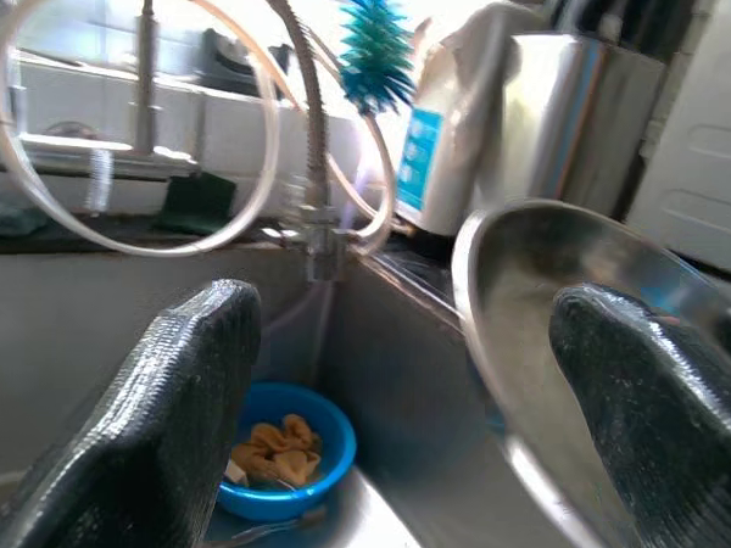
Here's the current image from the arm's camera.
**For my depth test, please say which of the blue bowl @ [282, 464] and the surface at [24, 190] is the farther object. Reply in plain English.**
Of the pair the blue bowl @ [282, 464] and the surface at [24, 190], the one farther out is the blue bowl @ [282, 464].

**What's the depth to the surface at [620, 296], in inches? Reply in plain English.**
In this image, the depth of the surface at [620, 296] is roughly 3.4 inches.

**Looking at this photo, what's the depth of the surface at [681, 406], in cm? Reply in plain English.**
The surface at [681, 406] sits 6.3 centimetres from the camera.

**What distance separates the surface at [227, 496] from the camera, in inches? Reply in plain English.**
In camera coordinates, the surface at [227, 496] has a depth of 16.9 inches.

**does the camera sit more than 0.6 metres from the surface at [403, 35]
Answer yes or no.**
no

